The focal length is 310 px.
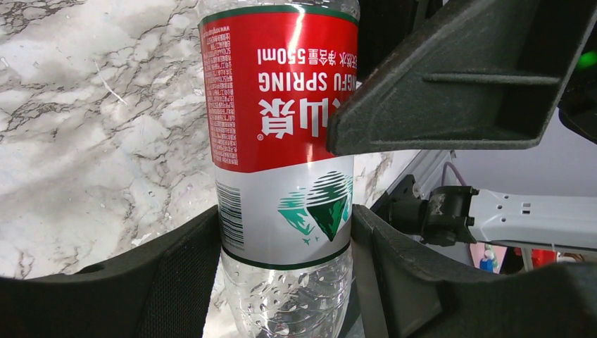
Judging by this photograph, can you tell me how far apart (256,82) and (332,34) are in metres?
0.030

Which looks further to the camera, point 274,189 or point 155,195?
point 155,195

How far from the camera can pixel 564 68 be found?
0.098 meters

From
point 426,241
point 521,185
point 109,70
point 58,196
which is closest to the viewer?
point 58,196

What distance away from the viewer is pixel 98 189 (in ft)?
0.843

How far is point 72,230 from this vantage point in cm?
24.4

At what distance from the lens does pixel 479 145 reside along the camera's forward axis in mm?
106

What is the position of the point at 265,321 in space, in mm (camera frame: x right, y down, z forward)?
(-15, 62, 126)

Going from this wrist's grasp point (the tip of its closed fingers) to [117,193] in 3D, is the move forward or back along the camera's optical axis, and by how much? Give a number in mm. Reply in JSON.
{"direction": "forward", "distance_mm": 118}

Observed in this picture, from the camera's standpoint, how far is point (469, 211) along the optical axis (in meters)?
0.431

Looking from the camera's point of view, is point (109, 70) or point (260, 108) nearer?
point (260, 108)

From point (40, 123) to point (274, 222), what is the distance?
0.234m

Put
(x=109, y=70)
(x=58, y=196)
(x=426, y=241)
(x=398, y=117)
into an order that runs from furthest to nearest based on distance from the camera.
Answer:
(x=426, y=241)
(x=109, y=70)
(x=58, y=196)
(x=398, y=117)

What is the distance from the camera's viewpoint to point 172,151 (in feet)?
0.987

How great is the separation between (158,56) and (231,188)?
0.243m

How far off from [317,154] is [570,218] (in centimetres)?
39.6

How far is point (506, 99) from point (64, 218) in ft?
0.989

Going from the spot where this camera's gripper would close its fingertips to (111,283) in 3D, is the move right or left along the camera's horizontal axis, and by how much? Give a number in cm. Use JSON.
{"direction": "left", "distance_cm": 3.0}

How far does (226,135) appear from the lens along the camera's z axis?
0.109 meters

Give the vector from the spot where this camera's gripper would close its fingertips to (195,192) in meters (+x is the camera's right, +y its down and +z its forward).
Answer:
(-0.102, 0.002, 0.166)

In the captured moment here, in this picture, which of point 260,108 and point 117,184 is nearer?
point 260,108

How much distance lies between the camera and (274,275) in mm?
118

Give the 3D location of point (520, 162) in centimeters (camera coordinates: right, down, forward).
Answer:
(48.1, -2.3, 66.3)

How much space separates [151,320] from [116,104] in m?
0.252

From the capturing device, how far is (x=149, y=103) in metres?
0.287

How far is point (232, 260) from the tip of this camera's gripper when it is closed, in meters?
0.036

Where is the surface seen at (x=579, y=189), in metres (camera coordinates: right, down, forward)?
(0.567, 0.033, 0.615)
